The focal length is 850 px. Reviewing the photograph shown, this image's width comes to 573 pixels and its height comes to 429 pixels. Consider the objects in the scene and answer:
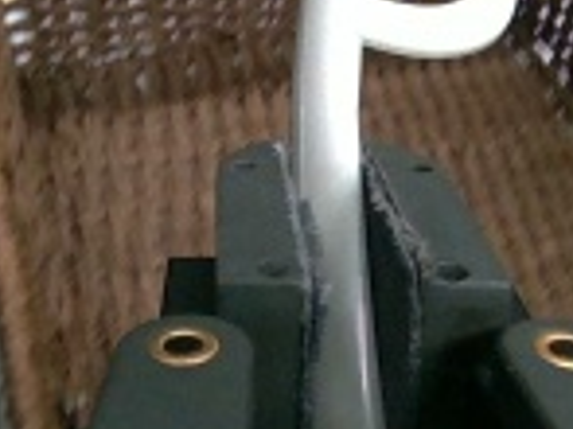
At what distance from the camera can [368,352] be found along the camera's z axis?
0.298 feet

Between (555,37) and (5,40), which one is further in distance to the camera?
(555,37)

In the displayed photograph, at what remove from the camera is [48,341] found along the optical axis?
8.09 inches

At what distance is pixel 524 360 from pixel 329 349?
0.078ft

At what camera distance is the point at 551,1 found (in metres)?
0.398

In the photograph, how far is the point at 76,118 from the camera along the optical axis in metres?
0.361

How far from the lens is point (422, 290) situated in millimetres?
79

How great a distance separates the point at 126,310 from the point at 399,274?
0.778 ft

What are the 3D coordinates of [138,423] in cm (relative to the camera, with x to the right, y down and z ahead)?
(-1.1, 1.5, 6.3)

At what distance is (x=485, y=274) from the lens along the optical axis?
81 mm

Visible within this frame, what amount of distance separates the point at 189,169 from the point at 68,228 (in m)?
0.057

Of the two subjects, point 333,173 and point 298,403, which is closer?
point 298,403

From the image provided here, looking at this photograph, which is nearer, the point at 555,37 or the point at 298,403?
the point at 298,403

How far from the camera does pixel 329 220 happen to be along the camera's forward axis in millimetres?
100

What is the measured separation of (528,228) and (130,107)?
0.178 m

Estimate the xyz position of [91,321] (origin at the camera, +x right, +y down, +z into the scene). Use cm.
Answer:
(-7.1, 3.8, 30.6)

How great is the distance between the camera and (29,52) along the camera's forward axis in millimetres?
360

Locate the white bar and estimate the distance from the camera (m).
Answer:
(341, 278), 0.095 m
